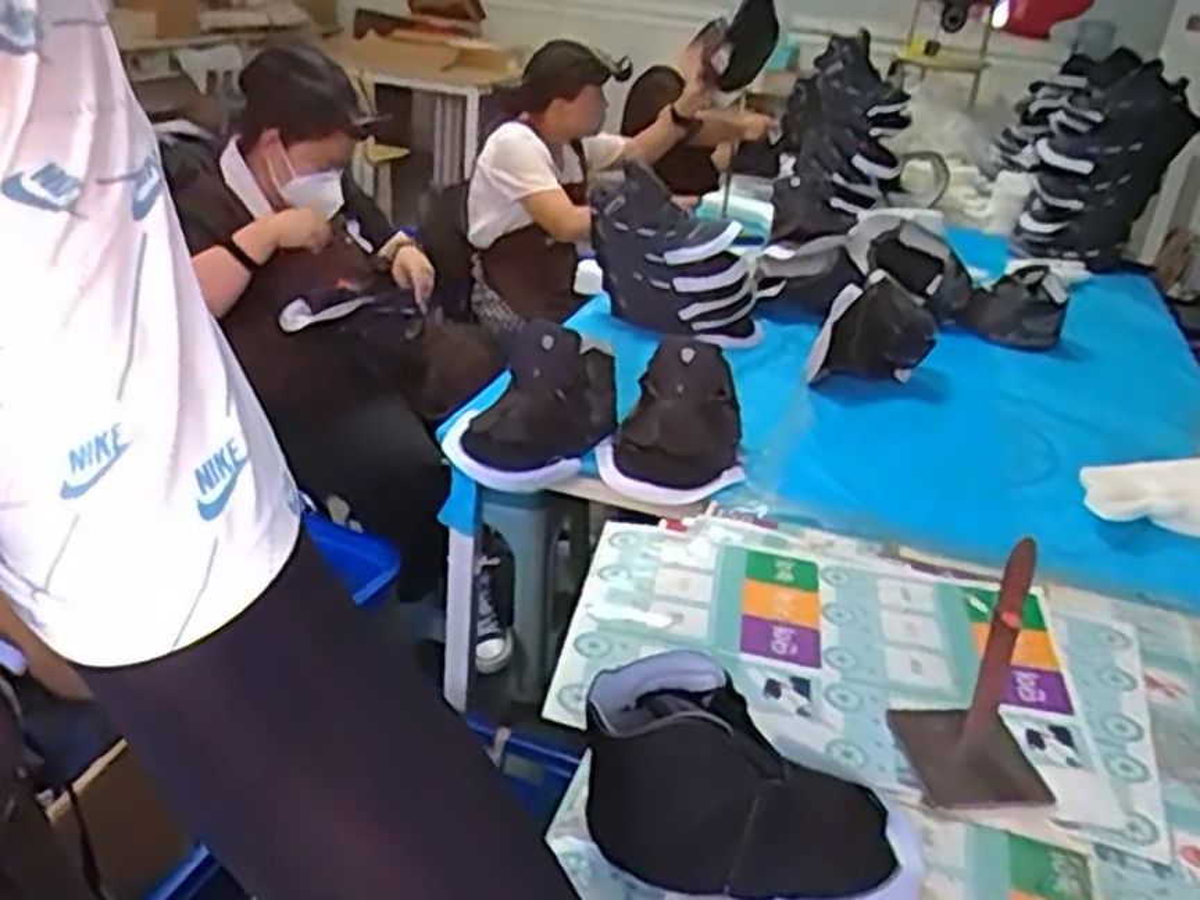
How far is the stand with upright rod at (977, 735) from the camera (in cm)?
96.4
